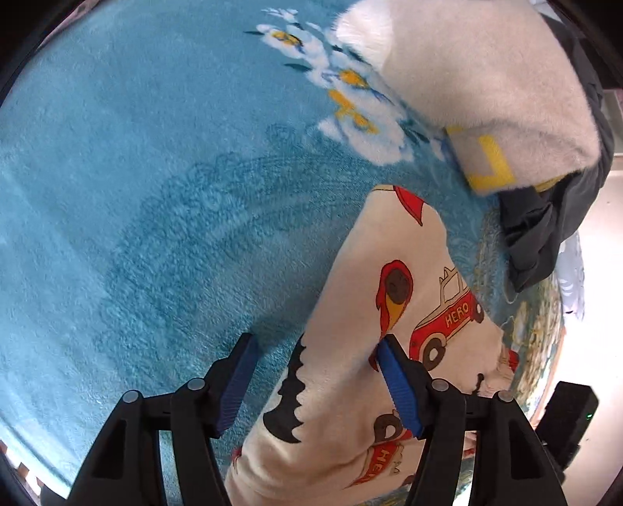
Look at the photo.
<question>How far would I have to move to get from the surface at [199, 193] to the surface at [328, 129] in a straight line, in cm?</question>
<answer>9.1 centimetres</answer>
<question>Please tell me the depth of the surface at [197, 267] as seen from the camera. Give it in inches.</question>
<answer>4.3 inches</answer>
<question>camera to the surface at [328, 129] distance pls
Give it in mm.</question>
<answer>139 millimetres</answer>
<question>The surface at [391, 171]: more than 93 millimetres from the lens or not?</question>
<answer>yes</answer>
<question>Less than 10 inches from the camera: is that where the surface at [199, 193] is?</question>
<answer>yes</answer>
